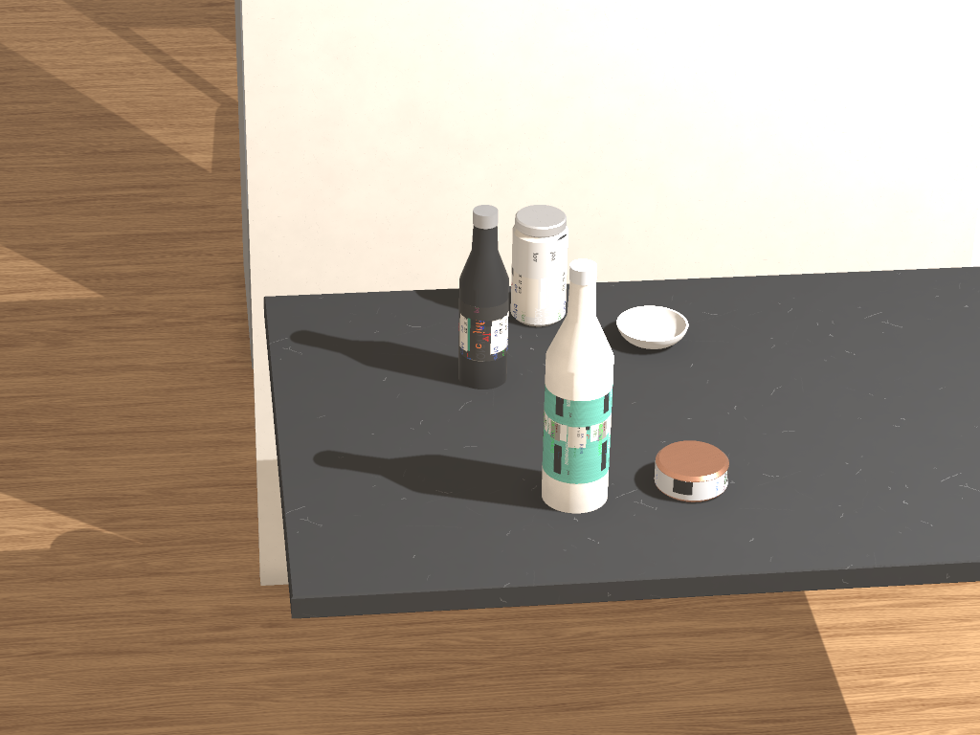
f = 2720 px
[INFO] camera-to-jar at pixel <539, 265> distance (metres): 3.4
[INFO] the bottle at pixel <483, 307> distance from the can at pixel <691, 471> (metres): 0.3
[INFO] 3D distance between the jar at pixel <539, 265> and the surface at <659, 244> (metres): 0.4
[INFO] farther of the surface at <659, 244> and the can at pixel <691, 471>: surface at <659, 244>
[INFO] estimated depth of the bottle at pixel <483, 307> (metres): 3.3
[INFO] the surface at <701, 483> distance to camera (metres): 3.1
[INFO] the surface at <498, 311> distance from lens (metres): 3.3
